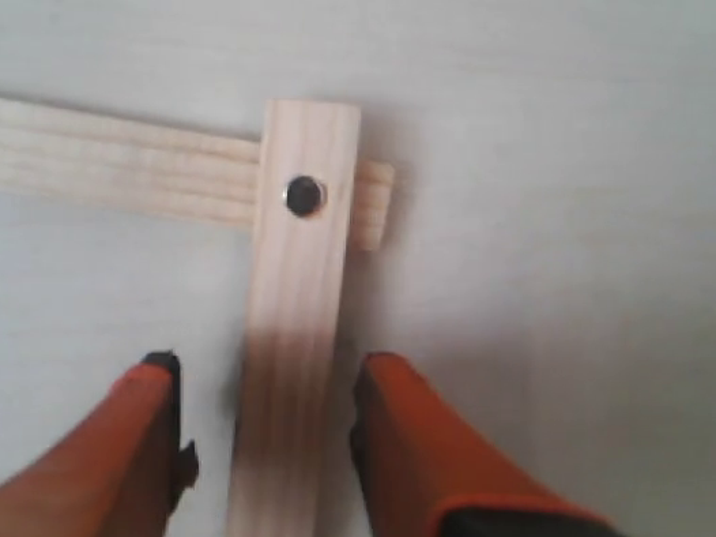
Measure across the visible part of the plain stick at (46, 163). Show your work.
Real span ≈ 1.6 cm
Edge pixels: (42, 195), (55, 107)
Span in the image = √((55 - 42)² + (195 - 107)²) = 89 px
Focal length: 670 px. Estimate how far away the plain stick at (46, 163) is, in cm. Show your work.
Depth = focal length × real span / span in the image = 670 × 1.6 / 89 = 12.0 cm
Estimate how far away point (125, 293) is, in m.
0.132
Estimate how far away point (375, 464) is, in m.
0.109
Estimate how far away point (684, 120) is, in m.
0.139
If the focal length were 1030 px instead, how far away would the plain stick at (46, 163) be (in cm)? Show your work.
Depth = focal length × real span / span in the image = 1030 × 1.6 / 89 = 18.5 cm
